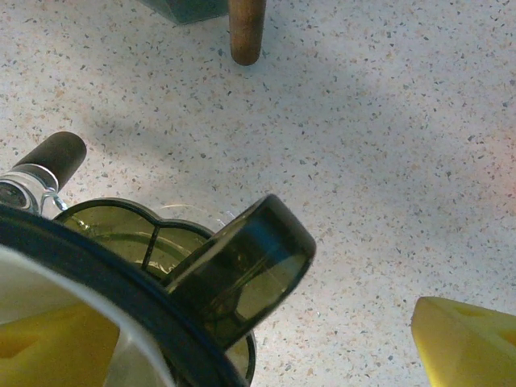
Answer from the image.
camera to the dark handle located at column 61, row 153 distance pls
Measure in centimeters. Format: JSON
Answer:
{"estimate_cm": 15.7}
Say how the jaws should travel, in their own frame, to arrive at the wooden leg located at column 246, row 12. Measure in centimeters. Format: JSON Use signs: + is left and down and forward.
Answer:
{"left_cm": 0.8, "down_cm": -8.6, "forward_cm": 11.4}
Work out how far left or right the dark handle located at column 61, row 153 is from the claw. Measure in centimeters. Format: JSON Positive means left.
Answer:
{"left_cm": 10.1}
